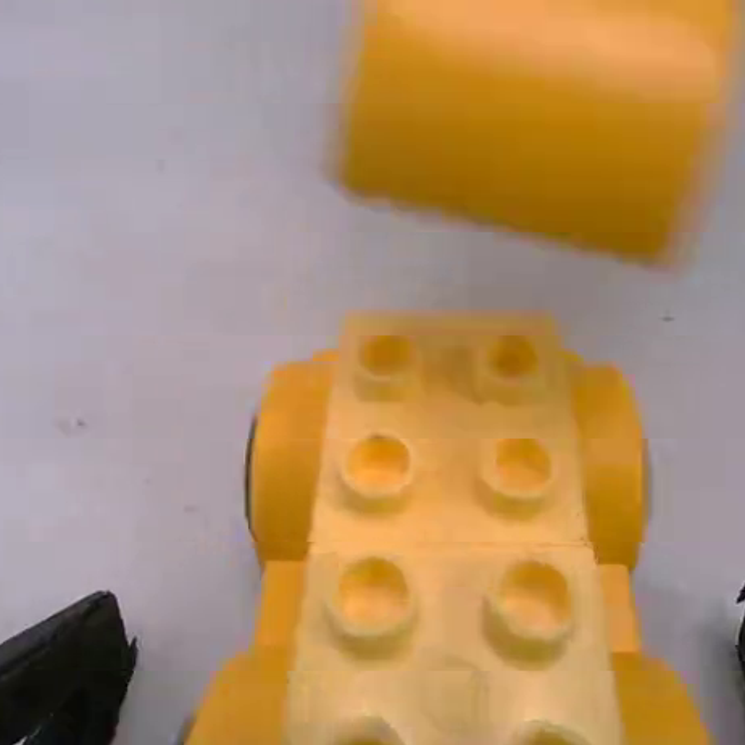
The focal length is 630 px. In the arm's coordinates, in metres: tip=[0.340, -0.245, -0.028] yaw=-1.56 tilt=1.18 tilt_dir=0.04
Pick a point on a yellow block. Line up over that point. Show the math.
Yellow block: at (565, 120)
Where the gripper would land: (433, 621)
Error right in the picture ≈ 0.016 m
Error up in the picture ≈ 0.021 m
Picture right, in the arm's axes = (cos(yaw), sin(yaw)) = (cos(-1.56), sin(-1.56)) = (0.011, -1.000)
Picture up, in the arm's axes = (-sin(yaw), cos(yaw)) = (1.000, 0.011)
Move = error right · picture right + error up · picture up = 0.016 · (0.011, -1.000) + 0.021 · (1.000, 0.011) = (0.021, -0.016) m
New position = tip + move = (0.340, -0.245) + (0.021, -0.016) = (0.361, -0.261) m
Distance to move = √(0.021² + (-0.016)²) = 0.026 m
Lined up before moving (within 0.02 m)? 0.026 ≥ 0.02, so no
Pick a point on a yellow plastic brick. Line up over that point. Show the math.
Yellow plastic brick: at (457, 660)
Where the gripper would land: (433, 621)
Error right in the picture ≈ 0.004 m
Error up in the picture ≈ -0.016 m
Picture right, in the arm's axes = (cos(yaw), sin(yaw)) = (cos(-1.56), sin(-1.56)) = (0.011, -1.000)
Picture up, in the arm's axes = (-sin(yaw), cos(yaw)) = (1.000, 0.011)
Move = error right · picture right + error up · picture up = 0.004 · (0.011, -1.000) + (-0.016) · (1.000, 0.011) = (-0.016, -0.004) m
New position = tip + move = (0.340, -0.245) + (-0.016, -0.004) = (0.324, -0.249) m
Distance to move = √((-0.016)² + (-0.004)²) = 0.016 m
Lined up before moving (within 0.02 m)? 0.016 < 0.02, so yes
